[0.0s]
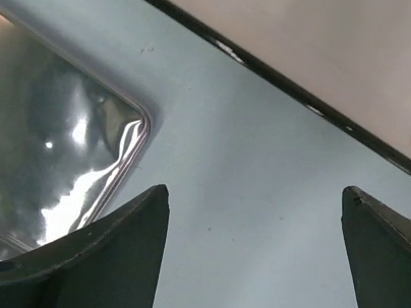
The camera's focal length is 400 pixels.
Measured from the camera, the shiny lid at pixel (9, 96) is 20.6 cm away.
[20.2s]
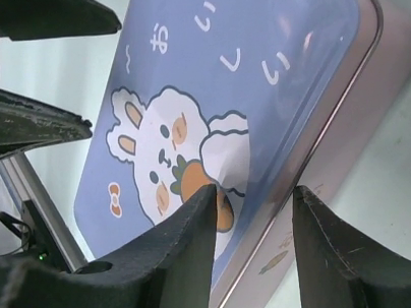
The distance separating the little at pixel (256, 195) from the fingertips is 1.1 cm.
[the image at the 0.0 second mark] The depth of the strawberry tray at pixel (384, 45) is 19.1 cm.
